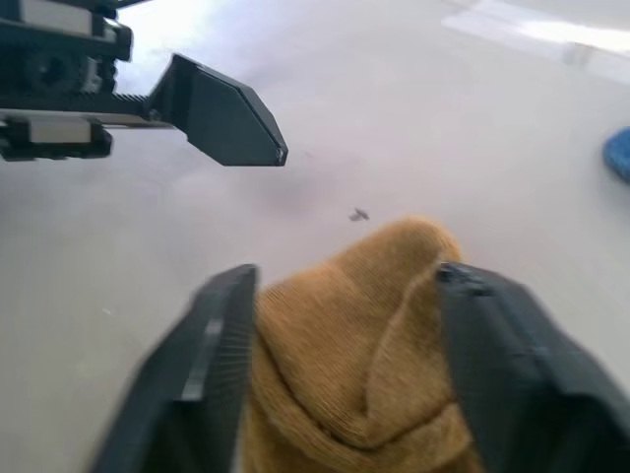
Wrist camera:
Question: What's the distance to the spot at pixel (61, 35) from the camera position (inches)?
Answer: 5.1 inches.

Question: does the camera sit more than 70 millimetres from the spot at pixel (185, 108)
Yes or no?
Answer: Yes.

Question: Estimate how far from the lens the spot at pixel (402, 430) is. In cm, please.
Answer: 9.0 centimetres.

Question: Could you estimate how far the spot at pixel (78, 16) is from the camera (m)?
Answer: 0.129 metres.

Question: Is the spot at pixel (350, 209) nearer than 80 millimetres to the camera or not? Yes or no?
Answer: No.

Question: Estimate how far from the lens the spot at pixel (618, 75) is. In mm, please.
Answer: 231 millimetres.

